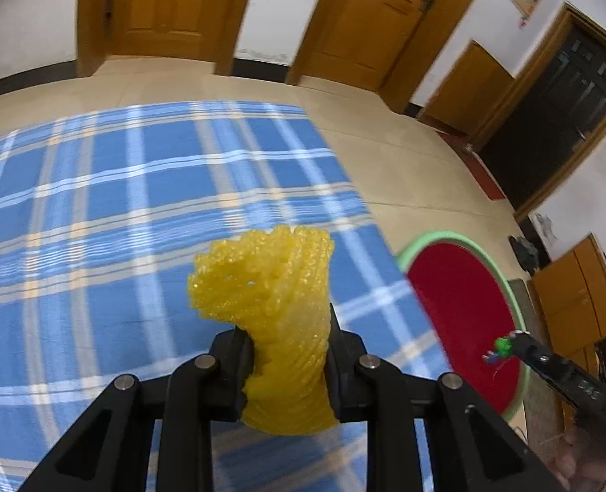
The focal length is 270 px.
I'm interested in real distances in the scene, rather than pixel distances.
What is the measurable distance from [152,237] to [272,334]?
117 millimetres

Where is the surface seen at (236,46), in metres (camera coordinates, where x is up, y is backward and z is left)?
(1.134, -1.217, 0.366)

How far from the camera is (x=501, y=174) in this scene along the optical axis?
6.702 feet

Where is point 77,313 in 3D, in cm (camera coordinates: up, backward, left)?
(-4.1, -11.6, 13.1)

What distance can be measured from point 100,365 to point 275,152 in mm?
220

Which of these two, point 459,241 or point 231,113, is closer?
point 231,113

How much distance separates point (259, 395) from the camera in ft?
0.287

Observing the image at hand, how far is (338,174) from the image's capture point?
0.837ft

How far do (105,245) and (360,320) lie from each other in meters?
0.178

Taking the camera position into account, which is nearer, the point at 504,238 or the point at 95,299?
the point at 95,299

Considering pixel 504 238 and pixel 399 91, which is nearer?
pixel 504 238

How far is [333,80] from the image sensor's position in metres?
1.800

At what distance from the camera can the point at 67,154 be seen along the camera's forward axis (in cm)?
16.2

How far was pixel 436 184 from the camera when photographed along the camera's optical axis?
1482 mm

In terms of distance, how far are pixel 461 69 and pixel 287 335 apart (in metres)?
2.355

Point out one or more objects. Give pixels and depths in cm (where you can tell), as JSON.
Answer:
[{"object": "desk", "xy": [72, 235], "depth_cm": 13.6}, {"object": "yellow foam net", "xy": [276, 310]}]

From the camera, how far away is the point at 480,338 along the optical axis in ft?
1.094

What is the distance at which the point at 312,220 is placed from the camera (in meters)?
0.213
